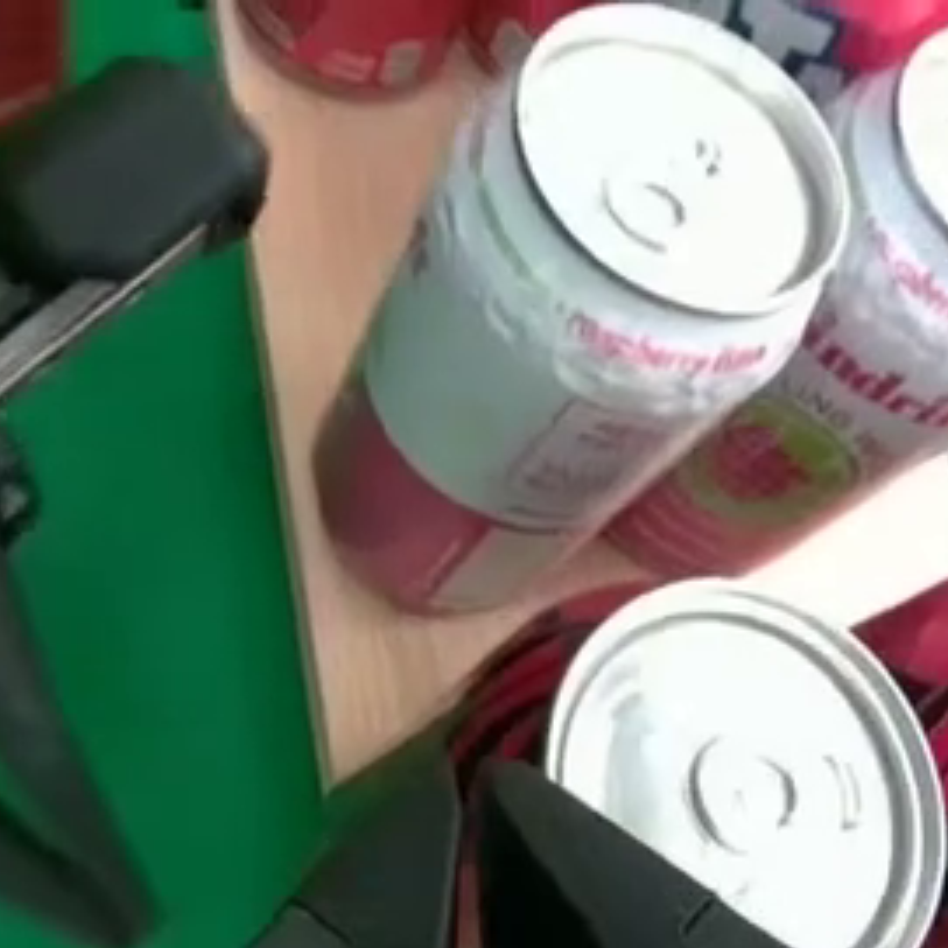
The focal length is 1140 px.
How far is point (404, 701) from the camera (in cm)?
25.9
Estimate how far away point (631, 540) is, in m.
0.28
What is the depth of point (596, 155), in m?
0.16
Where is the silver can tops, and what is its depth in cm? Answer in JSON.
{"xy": [736, 764], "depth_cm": 13.2}
